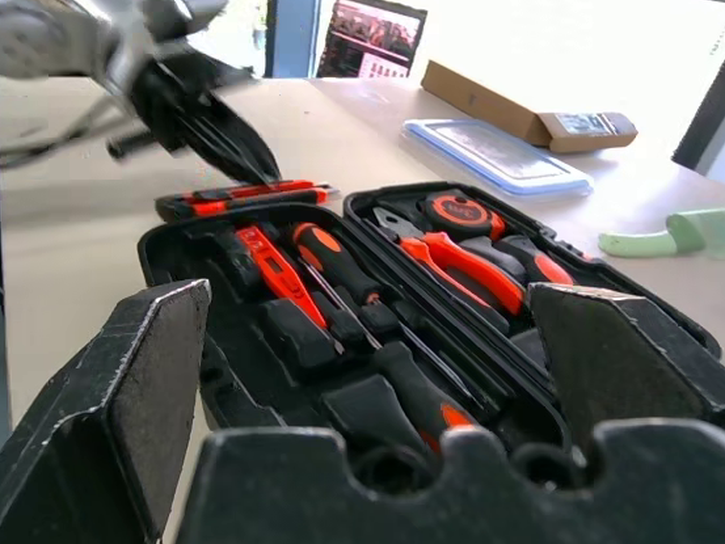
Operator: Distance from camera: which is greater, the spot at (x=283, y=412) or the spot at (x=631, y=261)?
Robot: The spot at (x=631, y=261)
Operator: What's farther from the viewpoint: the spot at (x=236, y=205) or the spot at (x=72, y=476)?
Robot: The spot at (x=236, y=205)
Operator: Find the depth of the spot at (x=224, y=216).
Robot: About 34.2 centimeters
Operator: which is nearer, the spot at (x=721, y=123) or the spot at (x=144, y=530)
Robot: The spot at (x=144, y=530)
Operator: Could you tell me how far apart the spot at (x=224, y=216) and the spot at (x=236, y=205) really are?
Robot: About 3.0 centimeters
